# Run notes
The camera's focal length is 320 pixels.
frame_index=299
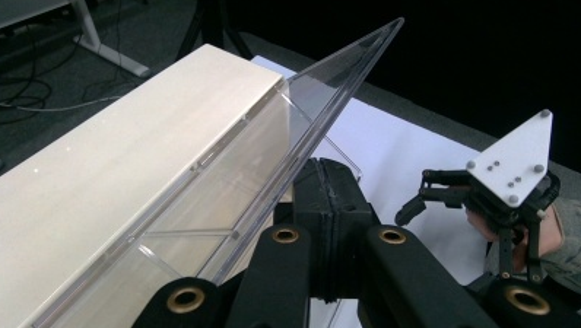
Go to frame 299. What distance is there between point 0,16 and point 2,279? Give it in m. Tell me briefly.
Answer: Taking depth into account, point 0,16 and point 2,279 are 1.89 metres apart.
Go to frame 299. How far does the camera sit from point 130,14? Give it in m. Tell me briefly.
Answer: From where the picture was taken, point 130,14 is about 2.03 metres away.
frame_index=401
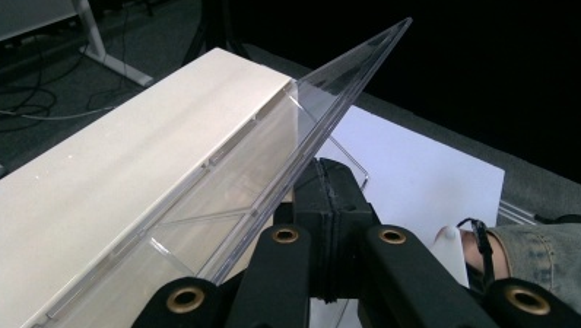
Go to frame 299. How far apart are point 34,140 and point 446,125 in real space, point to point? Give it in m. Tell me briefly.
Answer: The distance separating point 34,140 and point 446,125 is roughly 1.84 metres.
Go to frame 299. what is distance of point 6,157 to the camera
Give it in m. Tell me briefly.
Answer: The camera is separated from point 6,157 by 1.26 metres.
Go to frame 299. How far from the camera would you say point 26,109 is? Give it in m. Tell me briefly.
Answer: Relative to the camera, point 26,109 sits at a depth of 1.43 metres.
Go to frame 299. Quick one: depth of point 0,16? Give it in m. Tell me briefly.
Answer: The distance between the lens and point 0,16 is 1.41 metres.
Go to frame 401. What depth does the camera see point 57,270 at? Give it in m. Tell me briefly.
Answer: Along the camera's viewing axis, point 57,270 is 0.12 metres out.
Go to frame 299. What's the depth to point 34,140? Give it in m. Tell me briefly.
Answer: Point 34,140 has a depth from the camera of 1.33 metres.
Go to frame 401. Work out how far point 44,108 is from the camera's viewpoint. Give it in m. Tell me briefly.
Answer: In camera coordinates, point 44,108 has a depth of 1.49 metres.
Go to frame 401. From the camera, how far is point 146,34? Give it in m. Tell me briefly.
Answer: The depth of point 146,34 is 2.01 metres.
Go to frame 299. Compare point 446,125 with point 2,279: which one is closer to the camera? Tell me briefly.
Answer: Checking point 446,125 against point 2,279, the one with less depth is point 2,279.
